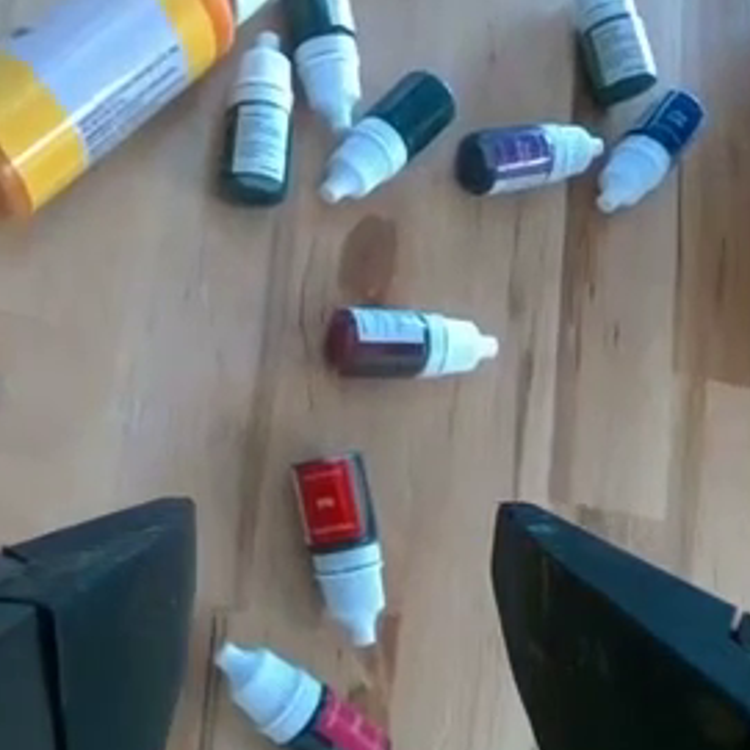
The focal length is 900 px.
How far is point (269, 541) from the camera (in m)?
0.237
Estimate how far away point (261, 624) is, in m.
0.232
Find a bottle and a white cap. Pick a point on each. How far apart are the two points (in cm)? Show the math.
Bottle: at (53, 92), depth ~ 20.3 cm
White cap: at (275, 690), depth ~ 21.5 cm
Offset in the image plane ~ 14.8 cm
Depth offset = 21.5 - 20.3 = 1.2 cm
Straight-line distance = sqrt(offset in the image plane**2 + depth offset**2) = sqrt(14.8**2 + 1.2**2) = 14.8 cm
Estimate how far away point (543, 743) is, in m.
0.092
